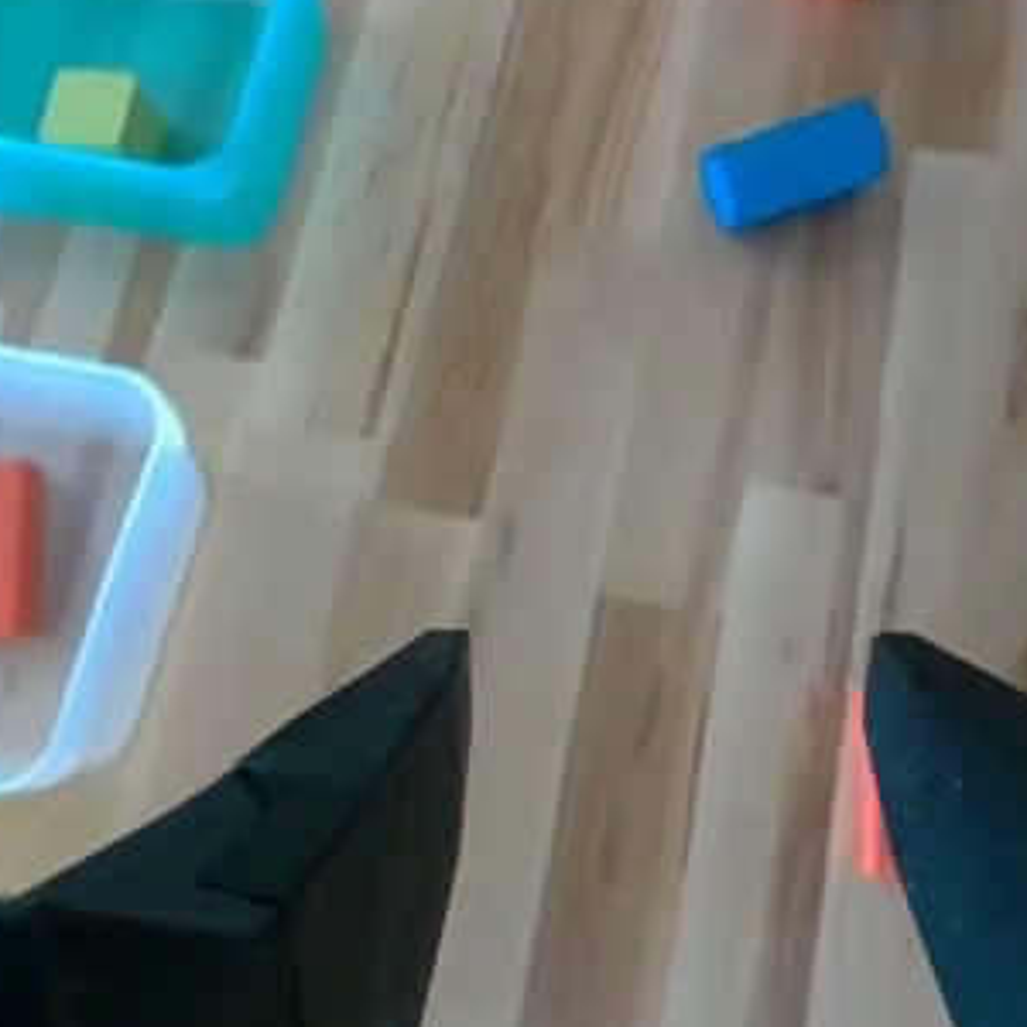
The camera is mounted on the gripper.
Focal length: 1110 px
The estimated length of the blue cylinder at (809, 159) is 6.7 centimetres.
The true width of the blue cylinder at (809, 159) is 3.0 centimetres.
